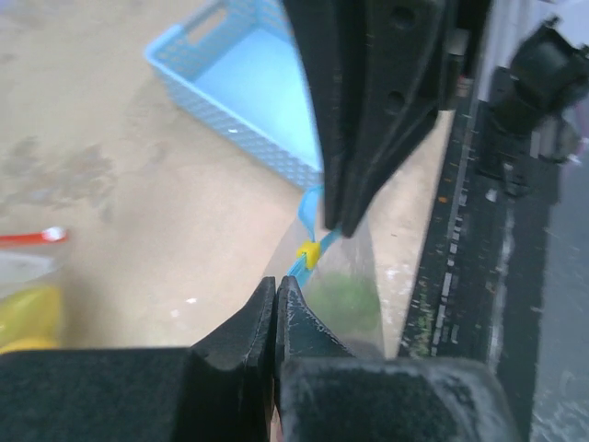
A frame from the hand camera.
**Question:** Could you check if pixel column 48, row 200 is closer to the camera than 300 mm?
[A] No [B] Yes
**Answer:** A

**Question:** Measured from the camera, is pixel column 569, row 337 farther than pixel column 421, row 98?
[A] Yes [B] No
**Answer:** A

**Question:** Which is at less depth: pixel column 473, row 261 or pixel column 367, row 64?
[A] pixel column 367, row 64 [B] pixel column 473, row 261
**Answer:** A

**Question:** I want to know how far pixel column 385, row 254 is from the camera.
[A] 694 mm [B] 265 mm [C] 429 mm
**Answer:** C

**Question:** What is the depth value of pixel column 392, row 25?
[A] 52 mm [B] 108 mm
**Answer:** B

